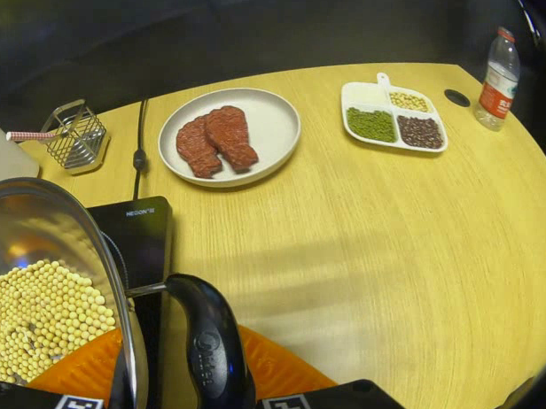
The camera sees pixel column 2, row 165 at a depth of 11.6 inches.
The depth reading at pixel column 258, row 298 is 10.7 inches.
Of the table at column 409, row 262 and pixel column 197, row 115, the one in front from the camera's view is the table at column 409, row 262.
